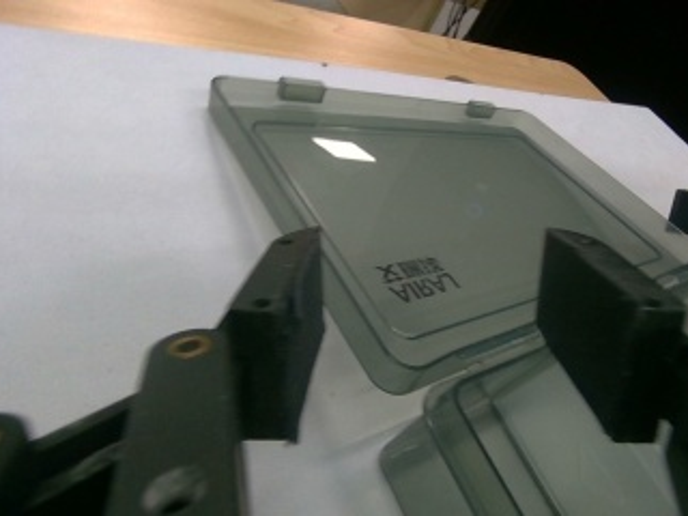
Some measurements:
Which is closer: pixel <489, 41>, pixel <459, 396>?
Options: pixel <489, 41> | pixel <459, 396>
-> pixel <459, 396>
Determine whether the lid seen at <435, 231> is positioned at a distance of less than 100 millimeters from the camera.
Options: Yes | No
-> No
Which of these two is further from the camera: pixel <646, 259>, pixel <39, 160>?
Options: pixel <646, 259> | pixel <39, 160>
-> pixel <646, 259>
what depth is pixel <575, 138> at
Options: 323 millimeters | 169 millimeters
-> 323 millimeters
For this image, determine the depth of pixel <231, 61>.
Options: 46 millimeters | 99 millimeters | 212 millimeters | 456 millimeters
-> 212 millimeters
